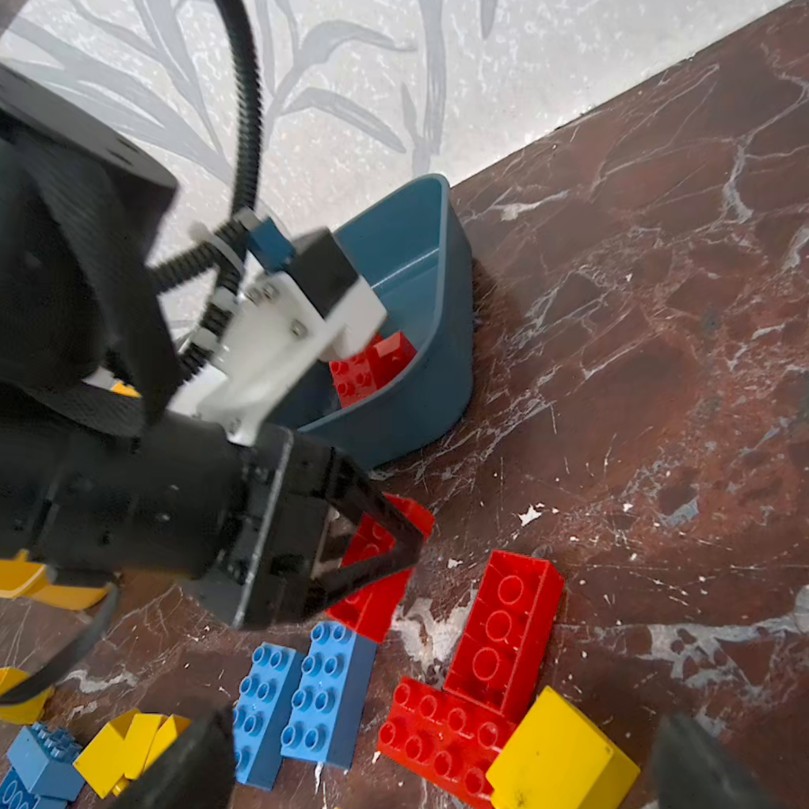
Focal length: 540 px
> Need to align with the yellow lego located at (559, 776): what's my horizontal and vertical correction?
right 4.4 cm, then down 9.4 cm
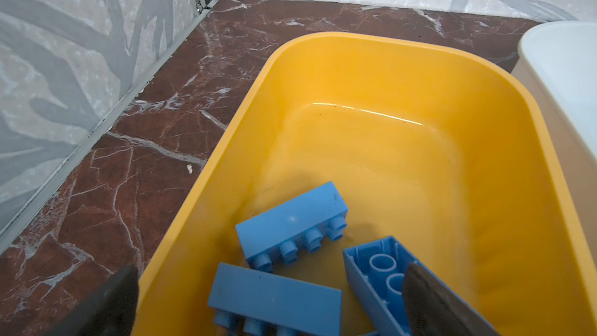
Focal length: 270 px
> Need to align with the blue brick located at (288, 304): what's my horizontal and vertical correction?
right 1.0 cm, then down 4.0 cm
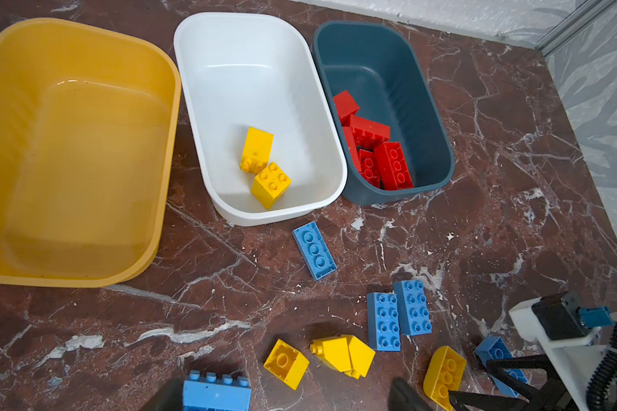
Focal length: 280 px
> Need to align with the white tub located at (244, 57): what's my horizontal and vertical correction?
left 5.1 cm, then up 12.5 cm
